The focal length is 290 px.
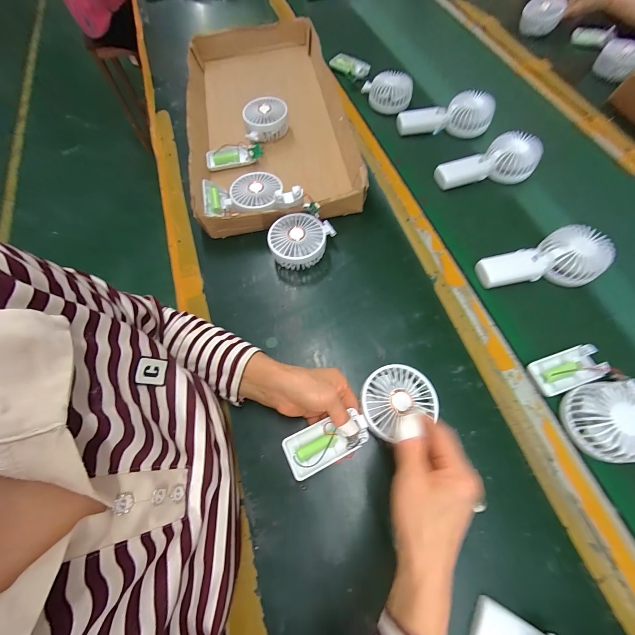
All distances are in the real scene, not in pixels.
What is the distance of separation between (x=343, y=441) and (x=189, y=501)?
167 millimetres

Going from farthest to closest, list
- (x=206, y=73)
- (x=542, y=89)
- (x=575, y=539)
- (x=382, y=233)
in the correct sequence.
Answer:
(x=206, y=73) > (x=542, y=89) > (x=382, y=233) > (x=575, y=539)

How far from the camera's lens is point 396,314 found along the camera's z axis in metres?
0.42

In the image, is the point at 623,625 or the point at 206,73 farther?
the point at 206,73

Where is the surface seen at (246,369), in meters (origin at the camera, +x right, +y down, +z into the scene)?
(-0.081, 0.059, 0.328)

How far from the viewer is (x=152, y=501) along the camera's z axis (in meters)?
0.21

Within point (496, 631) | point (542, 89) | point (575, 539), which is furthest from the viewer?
point (542, 89)

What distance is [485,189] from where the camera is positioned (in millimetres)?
533

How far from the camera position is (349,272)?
1.505ft

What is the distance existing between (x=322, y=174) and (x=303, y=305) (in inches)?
12.04

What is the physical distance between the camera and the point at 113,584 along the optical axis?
0.545ft

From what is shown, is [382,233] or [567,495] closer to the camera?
[567,495]

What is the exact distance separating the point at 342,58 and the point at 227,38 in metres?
0.28

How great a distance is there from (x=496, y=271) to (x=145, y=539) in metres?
0.50

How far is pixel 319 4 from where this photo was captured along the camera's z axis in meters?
0.89

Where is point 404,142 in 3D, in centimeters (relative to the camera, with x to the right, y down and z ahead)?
(18.0, -36.3, 60.0)

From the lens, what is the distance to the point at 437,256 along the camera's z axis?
18.09 inches

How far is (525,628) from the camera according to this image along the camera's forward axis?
0.28m

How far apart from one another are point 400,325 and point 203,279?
313 millimetres

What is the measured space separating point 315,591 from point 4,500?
11.64 inches

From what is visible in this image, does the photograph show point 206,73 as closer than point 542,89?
No

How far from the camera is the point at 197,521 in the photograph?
0.762 ft

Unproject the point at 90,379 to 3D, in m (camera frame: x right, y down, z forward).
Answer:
(-0.155, 0.042, 0.197)
